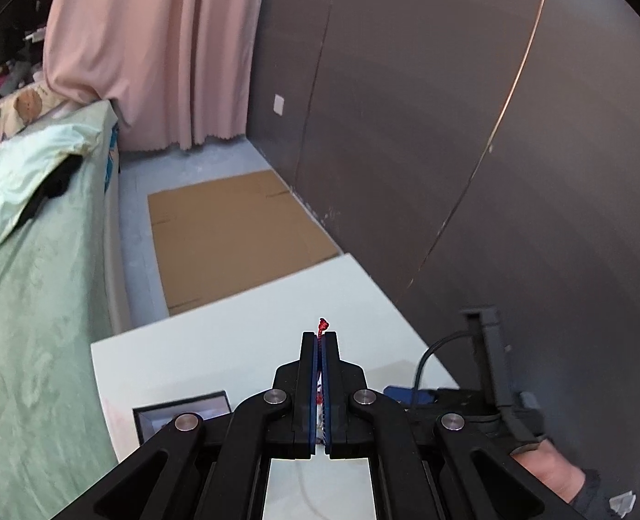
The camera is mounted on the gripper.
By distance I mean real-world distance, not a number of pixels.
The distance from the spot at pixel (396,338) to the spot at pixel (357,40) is 35.5 inches.
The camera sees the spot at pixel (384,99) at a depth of 29.1 inches.
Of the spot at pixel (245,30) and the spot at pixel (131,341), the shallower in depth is the spot at pixel (131,341).
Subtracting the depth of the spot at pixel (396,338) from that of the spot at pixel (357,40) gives 13.0 inches.
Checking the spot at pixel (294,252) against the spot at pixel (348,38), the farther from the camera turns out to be the spot at pixel (294,252).
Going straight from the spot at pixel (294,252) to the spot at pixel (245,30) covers 49.3 inches.
